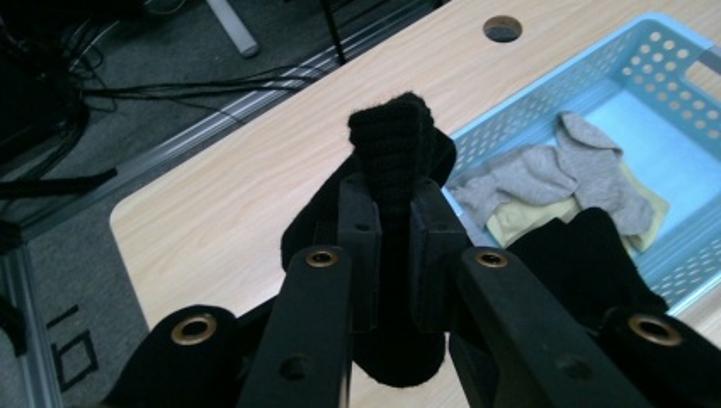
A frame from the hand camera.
Input: At what distance from the camera does the spot at pixel (56, 106) appear? Roughly is fine.
Output: 126 centimetres
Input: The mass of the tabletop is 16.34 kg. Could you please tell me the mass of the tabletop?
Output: 16.34 kg
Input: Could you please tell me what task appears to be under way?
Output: Handling or sorting socks
Input: what is distance of the black sock located at (400, 162) to the camera
Roughly is fine.
Output: 10 centimetres
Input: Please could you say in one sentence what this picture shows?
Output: A black gripper holds a dark knitted item over a light wood table, next to a light blue basket containing socks.
Input: Checking: how far is the spot at pixel (63, 162) from my camera right now? Roughly is fine.
Output: 130 centimetres
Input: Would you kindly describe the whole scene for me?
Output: A black gripper is holding a black knitted item that looks like a sock above a light wood tabletop. To the right is a light blue plastic basket with grey and pale yellow socks in it, and another black fabric item is nearby. Beyond the table there is a dark grey carpeted floor with some black cables.
